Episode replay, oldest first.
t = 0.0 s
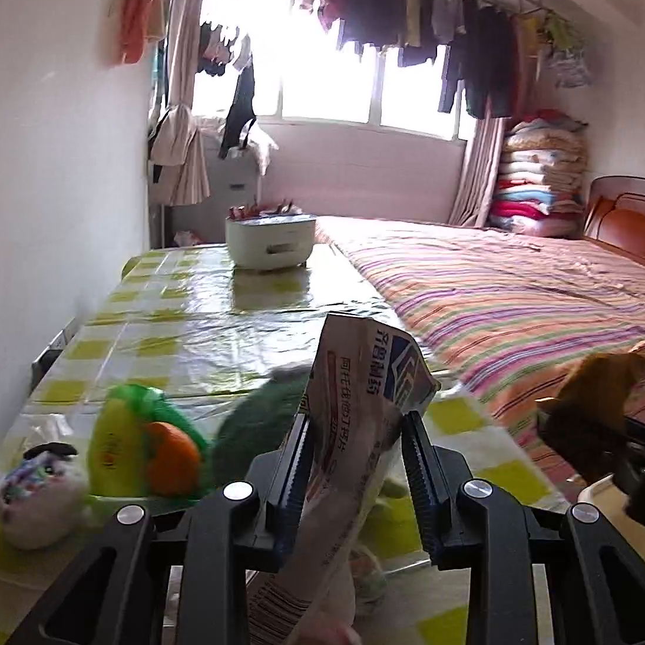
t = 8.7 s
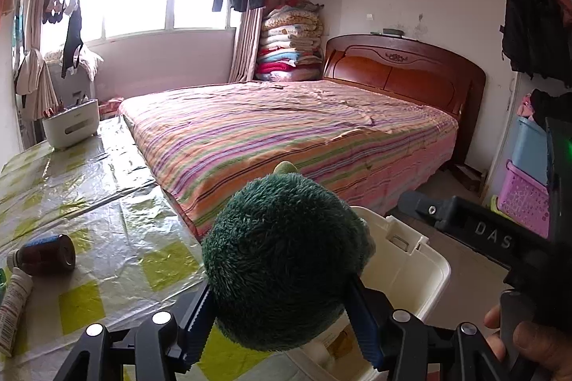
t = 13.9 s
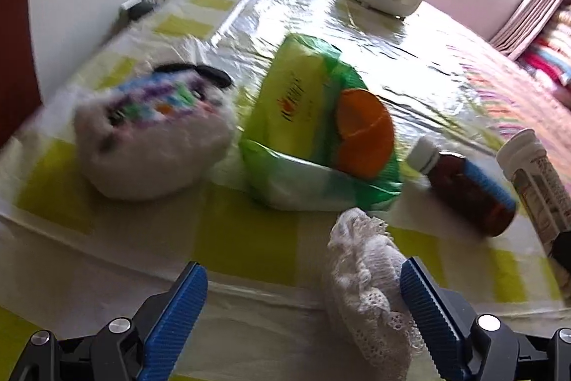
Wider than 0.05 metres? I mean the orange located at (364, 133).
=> nope
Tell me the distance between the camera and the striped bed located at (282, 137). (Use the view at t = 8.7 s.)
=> 0.540 metres
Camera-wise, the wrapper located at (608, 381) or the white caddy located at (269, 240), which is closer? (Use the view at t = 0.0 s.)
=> the wrapper
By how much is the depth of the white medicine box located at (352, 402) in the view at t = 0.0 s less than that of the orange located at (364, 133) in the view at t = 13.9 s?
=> 0.064 metres
